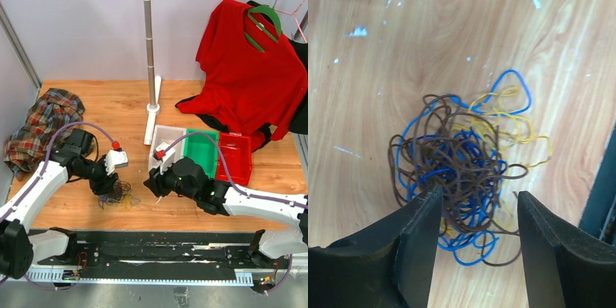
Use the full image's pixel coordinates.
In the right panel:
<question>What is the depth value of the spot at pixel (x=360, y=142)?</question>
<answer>About 237 mm.</answer>
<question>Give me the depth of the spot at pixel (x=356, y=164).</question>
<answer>It's 239 mm away.</answer>
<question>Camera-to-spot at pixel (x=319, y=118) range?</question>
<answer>I'd say 233 mm.</answer>
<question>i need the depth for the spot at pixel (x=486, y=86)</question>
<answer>That's 235 mm.</answer>
